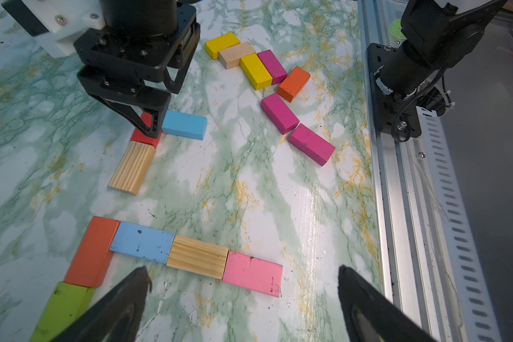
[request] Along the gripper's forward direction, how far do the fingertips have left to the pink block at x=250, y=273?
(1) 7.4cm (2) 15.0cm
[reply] 1
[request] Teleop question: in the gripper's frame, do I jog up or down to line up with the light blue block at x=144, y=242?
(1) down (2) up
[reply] 1
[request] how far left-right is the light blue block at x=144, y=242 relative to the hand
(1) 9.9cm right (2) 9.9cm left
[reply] 2
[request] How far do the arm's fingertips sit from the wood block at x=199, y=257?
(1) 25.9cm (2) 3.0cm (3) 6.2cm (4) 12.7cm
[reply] 4
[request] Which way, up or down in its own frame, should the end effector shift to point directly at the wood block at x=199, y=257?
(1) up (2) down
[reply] 2
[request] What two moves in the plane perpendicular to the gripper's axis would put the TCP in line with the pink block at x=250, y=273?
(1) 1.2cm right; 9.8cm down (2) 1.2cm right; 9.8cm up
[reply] 1
